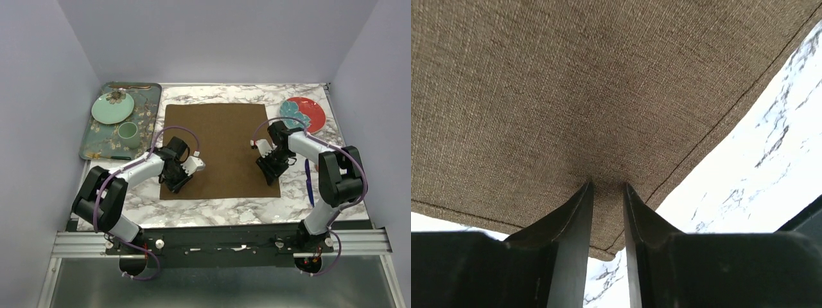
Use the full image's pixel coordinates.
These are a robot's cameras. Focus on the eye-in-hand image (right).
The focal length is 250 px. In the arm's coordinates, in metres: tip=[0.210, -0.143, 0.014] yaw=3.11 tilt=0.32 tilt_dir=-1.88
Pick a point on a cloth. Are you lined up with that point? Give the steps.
Cloth: at (572, 83)
Going straight down, the gripper lands at: (607, 188)
Gap right in the image ≈ -0.014 m
Gap up in the image ≈ 0.063 m
Image right, in the arm's axes = (cos(yaw), sin(yaw)) = (cos(3.11), sin(3.11)) = (-1.000, 0.032)
Image up, in the arm's axes = (-sin(yaw), cos(yaw)) = (-0.032, -1.000)
Move = gap right × image right + gap up × image up = -0.014 × (-1.000, 0.032) + 0.063 × (-0.032, -1.000) = (0.012, -0.063) m
New position = tip + move = (0.210, -0.143) + (0.012, -0.063) = (0.222, -0.206) m
Distance to move = √(0.012² + (-0.063)²) = 0.064 m
Lined up (within 0.02 m)? 0.064 ≥ 0.02, so no
